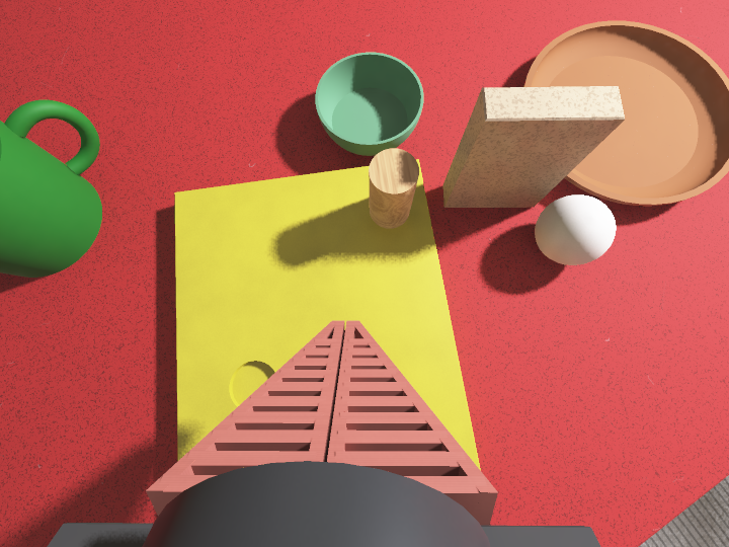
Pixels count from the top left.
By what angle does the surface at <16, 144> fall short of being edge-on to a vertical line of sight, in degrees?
1
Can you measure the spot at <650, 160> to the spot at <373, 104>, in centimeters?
20
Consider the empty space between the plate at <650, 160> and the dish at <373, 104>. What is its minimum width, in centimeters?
7
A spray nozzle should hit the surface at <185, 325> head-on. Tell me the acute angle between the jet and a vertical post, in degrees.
0
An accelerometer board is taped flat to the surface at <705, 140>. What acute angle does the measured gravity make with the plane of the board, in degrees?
66
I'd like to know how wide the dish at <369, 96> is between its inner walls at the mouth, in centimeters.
7
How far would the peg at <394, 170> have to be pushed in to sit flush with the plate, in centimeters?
5
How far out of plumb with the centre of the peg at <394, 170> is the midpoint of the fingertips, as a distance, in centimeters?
9
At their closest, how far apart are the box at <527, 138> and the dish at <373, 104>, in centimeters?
4
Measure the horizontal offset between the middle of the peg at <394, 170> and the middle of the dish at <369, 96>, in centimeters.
8
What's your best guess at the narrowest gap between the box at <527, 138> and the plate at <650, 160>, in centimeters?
1
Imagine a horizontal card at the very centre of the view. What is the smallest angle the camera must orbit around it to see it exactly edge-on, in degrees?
76
